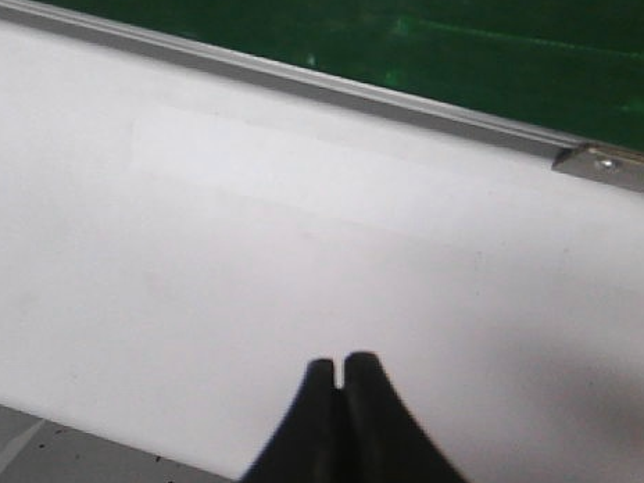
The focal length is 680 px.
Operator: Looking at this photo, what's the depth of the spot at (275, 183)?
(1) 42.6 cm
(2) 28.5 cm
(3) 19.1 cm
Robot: 2
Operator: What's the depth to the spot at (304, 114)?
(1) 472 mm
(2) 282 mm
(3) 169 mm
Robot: 2
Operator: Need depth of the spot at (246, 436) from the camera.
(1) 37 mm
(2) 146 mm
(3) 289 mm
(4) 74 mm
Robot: 3
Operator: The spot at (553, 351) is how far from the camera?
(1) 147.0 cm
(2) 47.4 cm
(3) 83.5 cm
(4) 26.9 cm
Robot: 4
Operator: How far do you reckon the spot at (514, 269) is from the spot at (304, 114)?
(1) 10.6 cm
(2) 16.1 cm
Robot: 1
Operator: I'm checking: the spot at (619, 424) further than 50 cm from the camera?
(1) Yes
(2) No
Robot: 2
